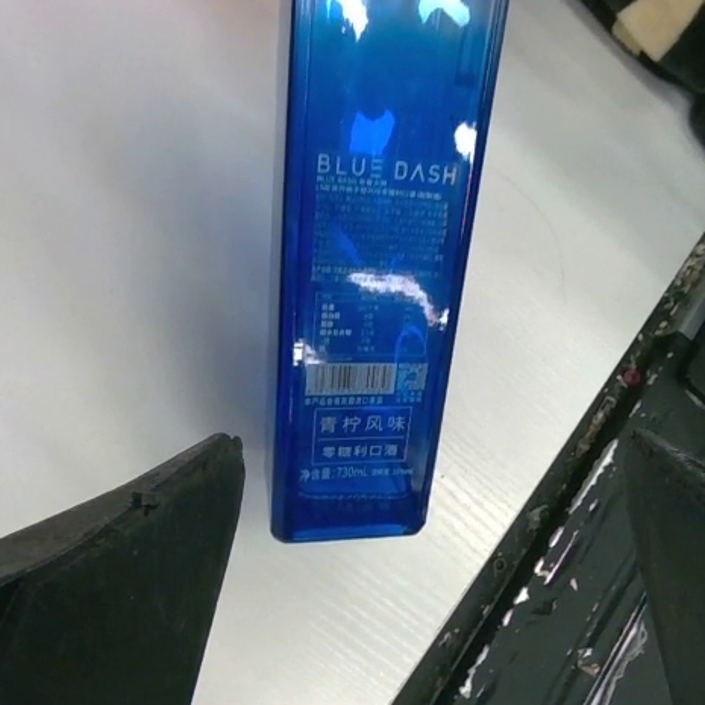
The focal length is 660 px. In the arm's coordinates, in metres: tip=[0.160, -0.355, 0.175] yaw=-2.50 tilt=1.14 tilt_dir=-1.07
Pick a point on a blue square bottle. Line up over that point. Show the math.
Blue square bottle: at (394, 59)
Where the gripper would land: (371, 469)
Gap right in the image ≈ -0.010 m (measured parallel to the ground, though from here the point appears right of the landing spot)
Gap up in the image ≈ 0.101 m
Image right, in the arm's axes = (cos(yaw), sin(yaw)) = (cos(-2.50), sin(-2.50)) = (-0.801, -0.598)
Image up, in the arm's axes = (-sin(yaw), cos(yaw)) = (0.598, -0.801)
Move = gap right × image right + gap up × image up = -0.010 × (-0.801, -0.598) + 0.101 × (0.598, -0.801) = (0.068, -0.075) m
Goal = tip + move = (0.160, -0.355) + (0.068, -0.075) = (0.228, -0.430) m
Distance to move = √(0.068² + (-0.075)²) = 0.101 m
Lined up before moving (within 0.02 m)? 0.101 ≥ 0.02, so no
